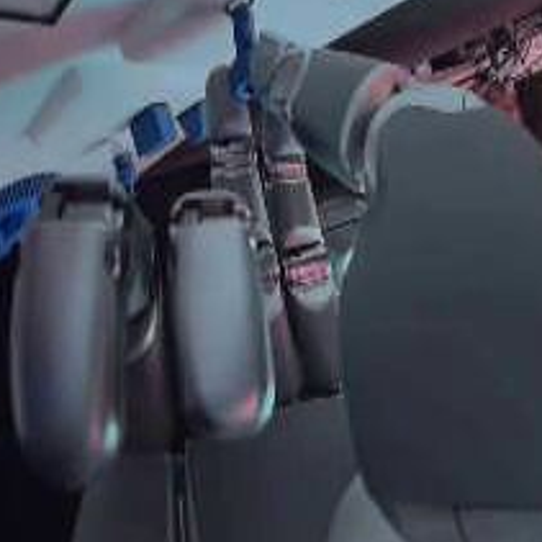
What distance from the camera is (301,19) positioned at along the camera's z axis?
0.508 feet

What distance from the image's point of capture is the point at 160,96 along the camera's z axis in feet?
0.56

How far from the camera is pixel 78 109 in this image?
14.3cm

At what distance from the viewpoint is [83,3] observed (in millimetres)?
85

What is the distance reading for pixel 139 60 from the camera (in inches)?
4.93

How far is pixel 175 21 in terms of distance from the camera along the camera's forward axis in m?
0.11

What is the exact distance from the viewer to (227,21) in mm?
126

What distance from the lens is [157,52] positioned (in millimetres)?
126

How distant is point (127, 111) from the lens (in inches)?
6.66
